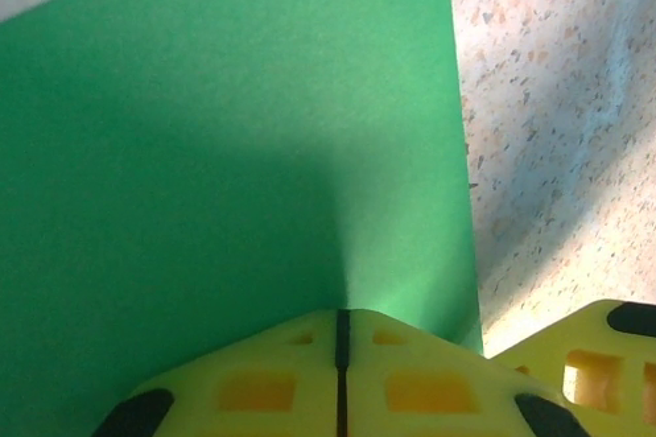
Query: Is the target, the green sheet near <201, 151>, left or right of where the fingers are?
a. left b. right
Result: a. left
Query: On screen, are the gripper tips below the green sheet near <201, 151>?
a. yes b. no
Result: a. yes
